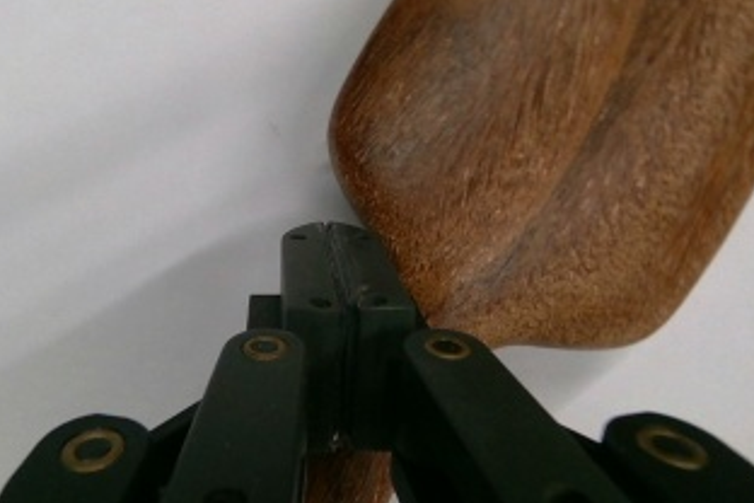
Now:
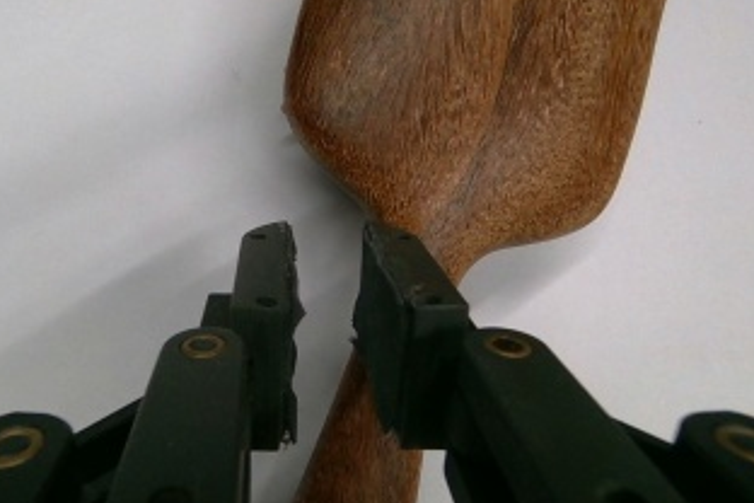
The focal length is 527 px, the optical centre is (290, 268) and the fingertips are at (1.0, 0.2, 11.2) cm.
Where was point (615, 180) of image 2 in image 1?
[674, 305]
